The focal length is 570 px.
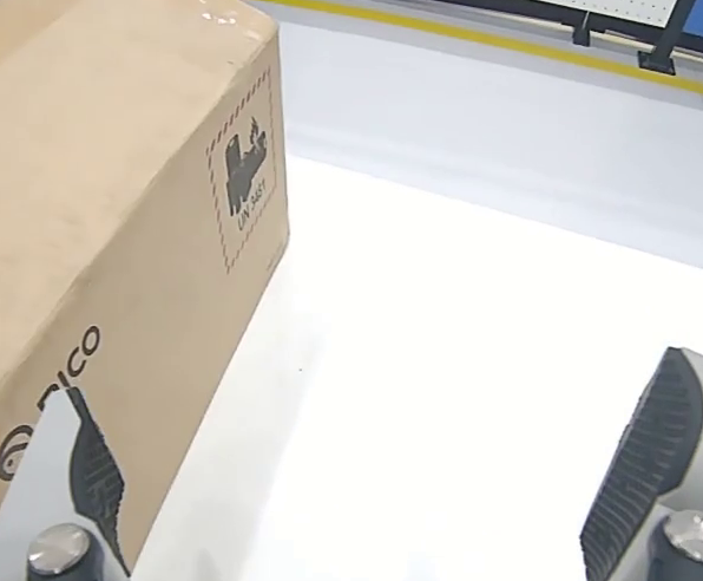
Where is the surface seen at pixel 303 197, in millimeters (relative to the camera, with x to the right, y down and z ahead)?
(-44, -73, 497)

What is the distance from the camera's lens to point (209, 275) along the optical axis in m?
0.321

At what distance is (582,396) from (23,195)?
341mm

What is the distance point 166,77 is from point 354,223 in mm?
213

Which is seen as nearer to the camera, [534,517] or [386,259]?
[534,517]

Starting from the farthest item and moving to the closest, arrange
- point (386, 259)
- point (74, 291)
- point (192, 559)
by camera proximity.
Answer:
1. point (386, 259)
2. point (192, 559)
3. point (74, 291)

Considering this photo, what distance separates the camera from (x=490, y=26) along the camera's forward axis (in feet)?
7.137

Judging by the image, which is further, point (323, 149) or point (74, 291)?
point (323, 149)

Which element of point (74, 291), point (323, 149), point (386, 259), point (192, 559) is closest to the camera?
point (74, 291)

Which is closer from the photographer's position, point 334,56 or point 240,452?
point 240,452

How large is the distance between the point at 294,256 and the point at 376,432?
16.2 centimetres

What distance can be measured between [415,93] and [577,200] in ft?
2.073

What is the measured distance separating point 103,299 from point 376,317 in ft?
0.724

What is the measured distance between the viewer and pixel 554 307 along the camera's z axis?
0.430 metres

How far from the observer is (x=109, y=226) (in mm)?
227

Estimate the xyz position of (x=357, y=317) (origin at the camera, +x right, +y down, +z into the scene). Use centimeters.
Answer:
(0.2, 2.5, 41.3)

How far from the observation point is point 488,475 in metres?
0.335

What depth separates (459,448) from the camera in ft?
1.139

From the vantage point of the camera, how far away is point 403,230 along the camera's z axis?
0.477 m

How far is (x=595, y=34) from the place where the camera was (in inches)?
86.24

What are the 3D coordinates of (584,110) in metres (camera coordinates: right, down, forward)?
(0.754, -0.574, 1.839)

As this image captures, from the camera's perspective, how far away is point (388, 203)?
1.640ft

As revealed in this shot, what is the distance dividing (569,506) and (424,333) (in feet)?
0.490
